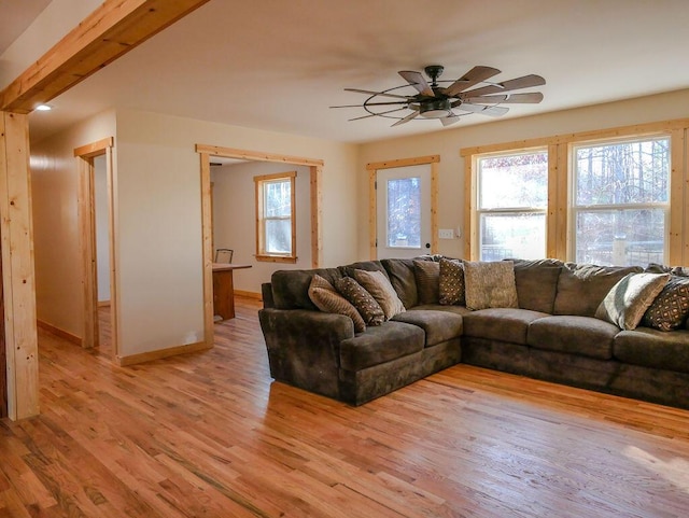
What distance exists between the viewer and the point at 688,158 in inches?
170

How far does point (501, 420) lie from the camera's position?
3141 mm

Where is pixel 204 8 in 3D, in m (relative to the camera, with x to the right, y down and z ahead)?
(-0.74, -1.32, 2.55)

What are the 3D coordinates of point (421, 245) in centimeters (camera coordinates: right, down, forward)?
(100, -18, 631)

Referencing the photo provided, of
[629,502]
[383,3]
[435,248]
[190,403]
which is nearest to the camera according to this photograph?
[629,502]

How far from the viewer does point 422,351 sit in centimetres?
391

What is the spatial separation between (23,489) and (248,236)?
656cm

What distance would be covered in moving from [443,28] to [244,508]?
281cm

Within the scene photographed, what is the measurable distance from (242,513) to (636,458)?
2.07m

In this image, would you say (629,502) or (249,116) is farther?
(249,116)

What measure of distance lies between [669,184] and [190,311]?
4782 mm

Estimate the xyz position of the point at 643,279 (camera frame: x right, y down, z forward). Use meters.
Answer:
(2.33, 0.16, 3.78)

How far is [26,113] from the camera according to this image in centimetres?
324

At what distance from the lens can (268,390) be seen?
376 centimetres

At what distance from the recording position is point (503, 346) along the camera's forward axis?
4.16 meters

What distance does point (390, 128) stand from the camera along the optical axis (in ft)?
19.0

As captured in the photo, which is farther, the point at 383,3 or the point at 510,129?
the point at 510,129

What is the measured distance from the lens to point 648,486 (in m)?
2.32

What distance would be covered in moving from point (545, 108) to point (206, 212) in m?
3.66

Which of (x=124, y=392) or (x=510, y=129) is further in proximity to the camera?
(x=510, y=129)

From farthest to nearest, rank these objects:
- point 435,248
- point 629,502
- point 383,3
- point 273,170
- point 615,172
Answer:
point 273,170
point 435,248
point 615,172
point 383,3
point 629,502

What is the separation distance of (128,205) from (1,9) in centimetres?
212

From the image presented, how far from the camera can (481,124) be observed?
18.5 ft
